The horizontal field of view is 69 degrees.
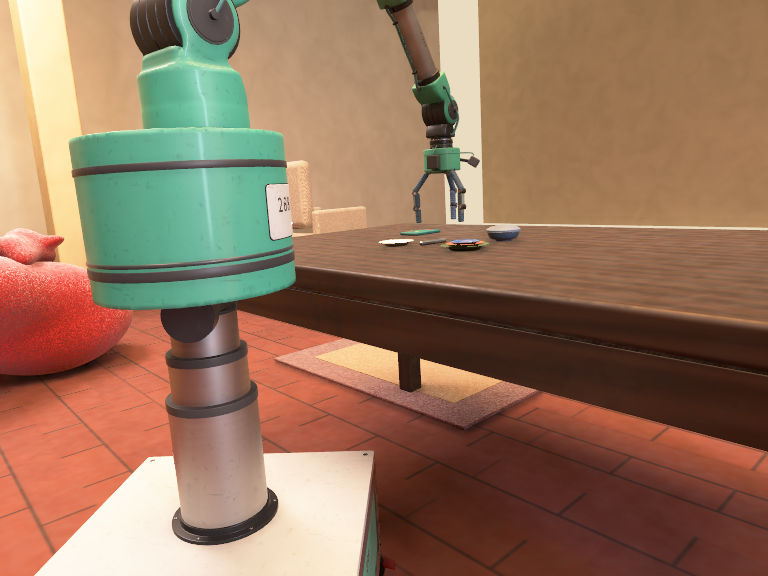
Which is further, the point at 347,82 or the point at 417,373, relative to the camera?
the point at 347,82

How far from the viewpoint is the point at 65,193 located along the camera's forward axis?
13.054 ft

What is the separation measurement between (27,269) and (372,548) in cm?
236.3

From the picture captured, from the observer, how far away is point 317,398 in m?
2.50

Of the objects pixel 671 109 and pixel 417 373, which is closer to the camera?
pixel 417 373

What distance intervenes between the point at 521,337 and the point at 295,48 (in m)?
7.93

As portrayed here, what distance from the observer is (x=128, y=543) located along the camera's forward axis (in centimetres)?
99.8

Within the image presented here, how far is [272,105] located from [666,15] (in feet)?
19.94

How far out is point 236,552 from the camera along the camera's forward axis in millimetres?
956

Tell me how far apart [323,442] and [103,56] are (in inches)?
235.96

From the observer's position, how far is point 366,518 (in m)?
1.06

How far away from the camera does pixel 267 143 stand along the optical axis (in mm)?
888

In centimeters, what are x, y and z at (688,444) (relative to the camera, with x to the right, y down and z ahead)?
(102.9, 52.9, 189.1)

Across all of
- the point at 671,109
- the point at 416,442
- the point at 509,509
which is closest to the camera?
the point at 509,509

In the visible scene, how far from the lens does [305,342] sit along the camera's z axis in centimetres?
341.7

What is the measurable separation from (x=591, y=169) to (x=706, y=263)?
946.6 centimetres

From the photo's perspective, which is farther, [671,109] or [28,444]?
[671,109]

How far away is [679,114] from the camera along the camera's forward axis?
855.7 cm

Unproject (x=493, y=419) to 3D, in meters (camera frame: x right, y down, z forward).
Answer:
(0.426, 0.511, 2.175)

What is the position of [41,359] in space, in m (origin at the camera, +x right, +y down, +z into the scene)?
(-1.738, 0.363, 2.839)

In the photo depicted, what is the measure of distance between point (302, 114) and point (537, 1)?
508.4 cm

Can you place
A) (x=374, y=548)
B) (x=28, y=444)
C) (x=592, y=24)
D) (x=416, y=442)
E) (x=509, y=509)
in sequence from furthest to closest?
1. (x=592, y=24)
2. (x=28, y=444)
3. (x=416, y=442)
4. (x=509, y=509)
5. (x=374, y=548)

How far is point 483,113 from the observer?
36.818ft
